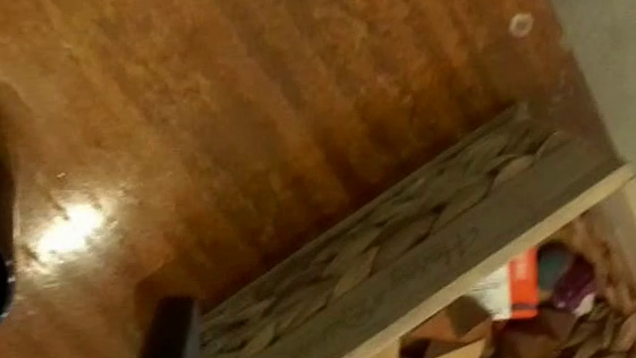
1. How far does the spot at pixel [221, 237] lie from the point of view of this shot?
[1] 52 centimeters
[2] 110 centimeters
[1]
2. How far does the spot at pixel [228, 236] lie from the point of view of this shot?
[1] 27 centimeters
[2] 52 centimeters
[2]
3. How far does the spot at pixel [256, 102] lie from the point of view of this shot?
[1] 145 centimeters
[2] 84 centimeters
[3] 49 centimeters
[3]
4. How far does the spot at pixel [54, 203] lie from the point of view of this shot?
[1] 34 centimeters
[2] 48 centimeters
[2]
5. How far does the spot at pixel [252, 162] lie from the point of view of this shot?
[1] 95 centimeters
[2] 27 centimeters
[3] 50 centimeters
[3]
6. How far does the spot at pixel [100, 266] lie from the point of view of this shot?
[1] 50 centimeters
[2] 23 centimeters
[1]
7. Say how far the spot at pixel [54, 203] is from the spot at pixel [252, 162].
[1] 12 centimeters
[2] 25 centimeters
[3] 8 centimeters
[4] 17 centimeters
[1]
